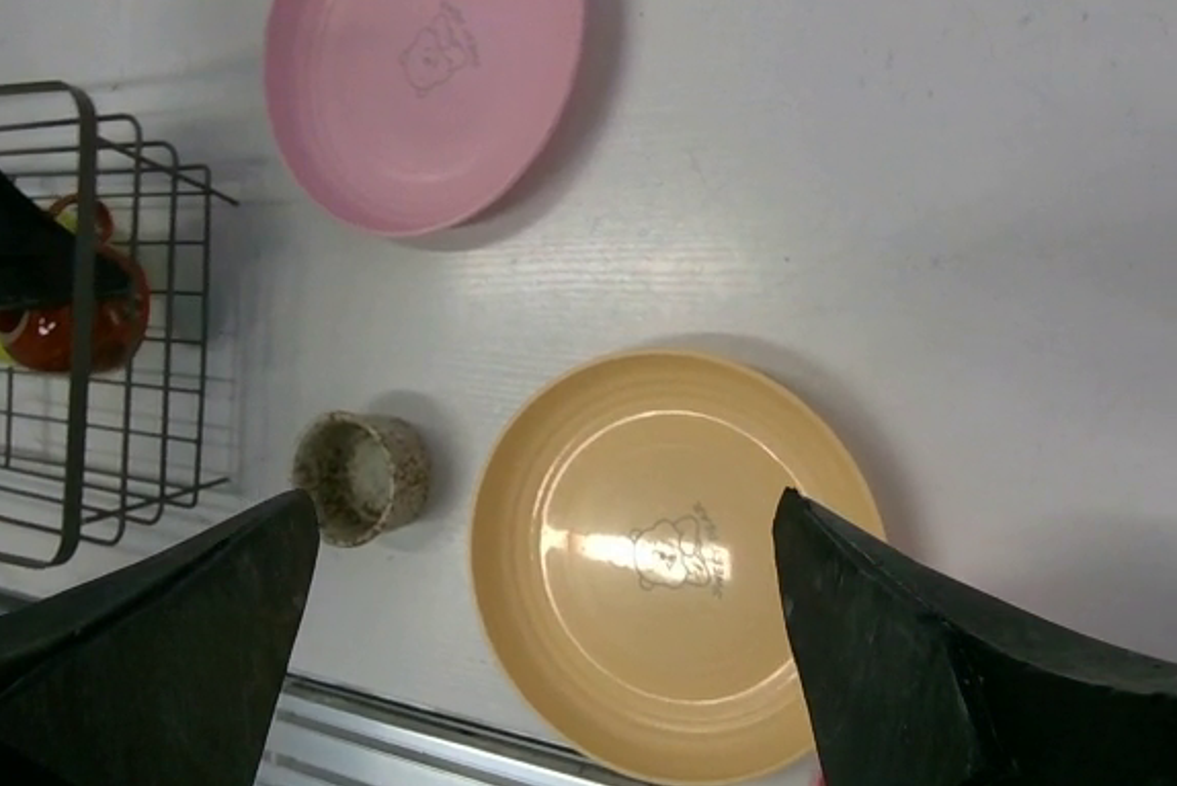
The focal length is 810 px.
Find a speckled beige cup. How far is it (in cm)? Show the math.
Pixel: (363, 466)
Endpoints: (334, 413), (389, 528)
Size in the image = √((389 − 334)² + (528 − 413)²) = 127 px
True size ≈ 6.9 cm
Distance from the camera = focal length × true size ÷ size in the image = 810 × 6.9 ÷ 127 = 44.0 cm
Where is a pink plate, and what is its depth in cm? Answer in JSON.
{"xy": [423, 42], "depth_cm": 43.4}
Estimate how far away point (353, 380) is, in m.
0.469
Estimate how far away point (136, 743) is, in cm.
8.9
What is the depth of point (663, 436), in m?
0.386
